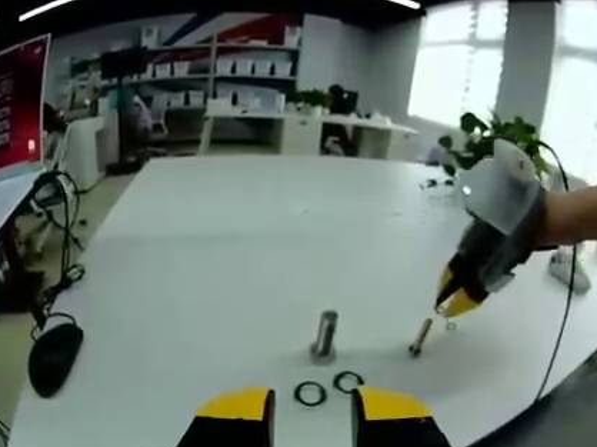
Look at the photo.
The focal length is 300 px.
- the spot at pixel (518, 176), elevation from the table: 258 mm.
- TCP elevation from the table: 181 mm.
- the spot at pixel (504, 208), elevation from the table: 224 mm.
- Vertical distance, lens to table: 289 mm.
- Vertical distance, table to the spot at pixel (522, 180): 256 mm.
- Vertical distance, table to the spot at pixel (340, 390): 0 mm.
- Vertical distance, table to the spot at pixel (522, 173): 261 mm.
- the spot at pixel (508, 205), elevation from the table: 228 mm.
